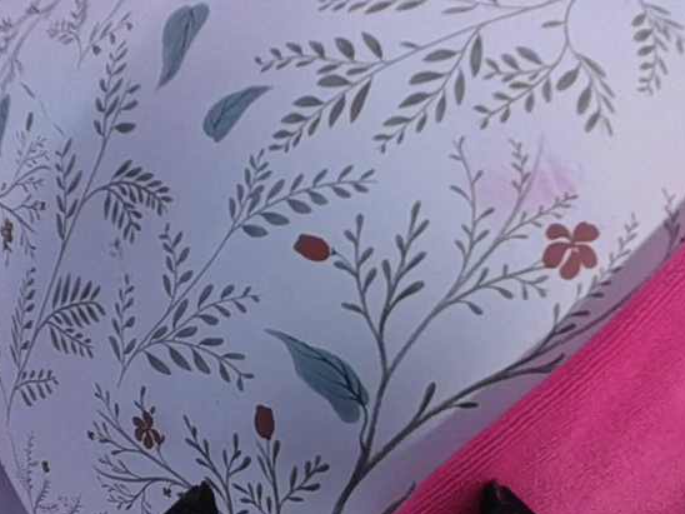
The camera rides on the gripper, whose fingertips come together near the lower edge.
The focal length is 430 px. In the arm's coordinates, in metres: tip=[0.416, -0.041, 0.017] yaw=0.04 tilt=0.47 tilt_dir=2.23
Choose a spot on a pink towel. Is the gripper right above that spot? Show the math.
Pink towel: pixel (628, 449)
Where the gripper would land: (364, 482)
Gap right in the image ≈ 0.067 m
Gap up in the image ≈ 0.016 m
Image right, in the arm's axes = (cos(yaw), sin(yaw)) = (cos(0.04), sin(0.04)) = (0.999, 0.040)
Image up, in the arm's axes = (-sin(yaw), cos(yaw)) = (-0.040, 0.999)
Move = gap right * image right + gap up * image up = 0.067 * (0.999, 0.040) + 0.016 * (-0.040, 0.999) = (0.066, 0.019) m
New position = tip + move = (0.416, -0.041) + (0.066, 0.019) = (0.482, -0.022) m
Distance to move = sqrt(0.066^2 + 0.019^2) = 0.069 m
Lined up (within 0.02 m)? 0.069 >= 0.02, so no
